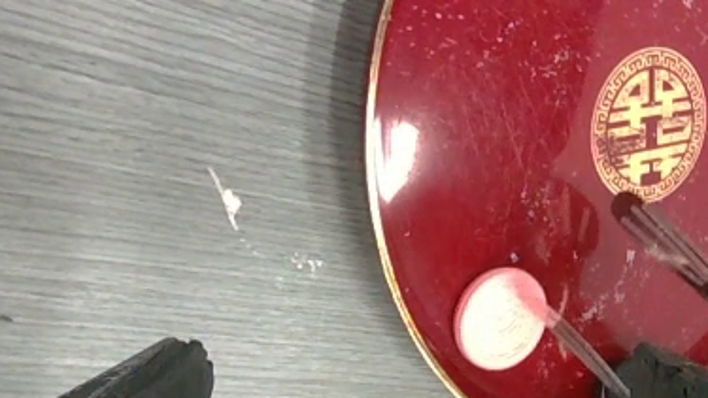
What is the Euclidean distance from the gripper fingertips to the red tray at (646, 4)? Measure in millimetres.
235 mm
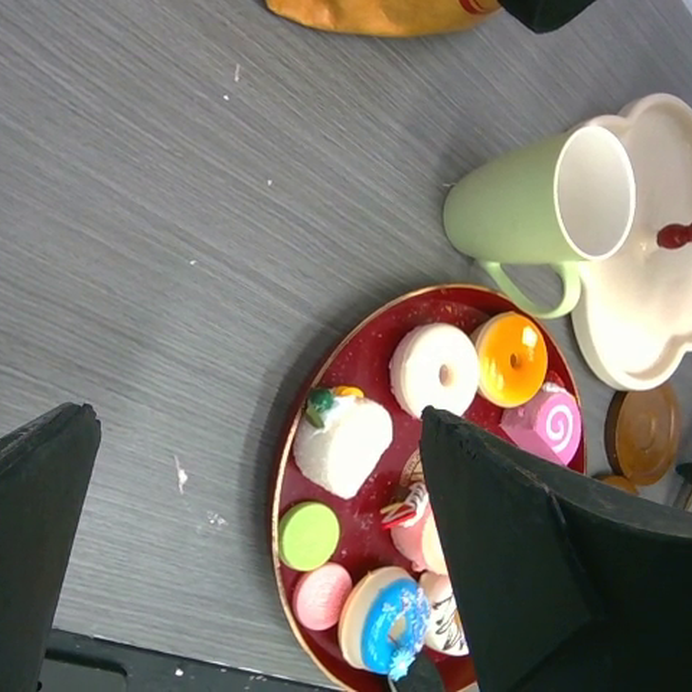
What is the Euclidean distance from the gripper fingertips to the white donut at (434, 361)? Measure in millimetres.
255 mm
